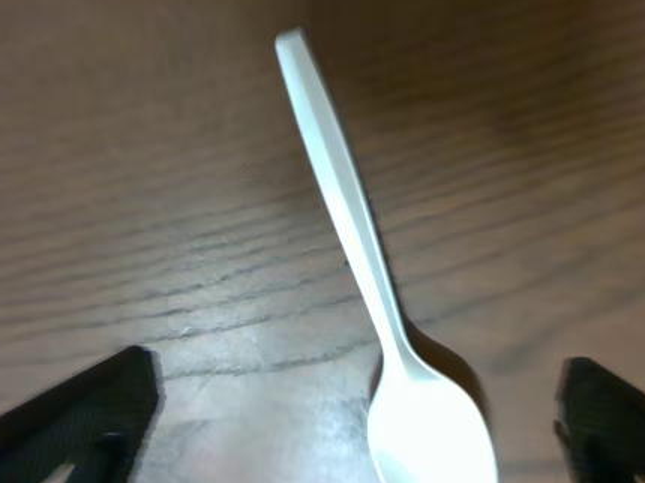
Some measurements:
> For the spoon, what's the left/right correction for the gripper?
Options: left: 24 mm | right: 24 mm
right: 24 mm
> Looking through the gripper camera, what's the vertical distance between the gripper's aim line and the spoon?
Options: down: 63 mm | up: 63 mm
down: 63 mm
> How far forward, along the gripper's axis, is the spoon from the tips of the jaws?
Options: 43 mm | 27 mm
43 mm
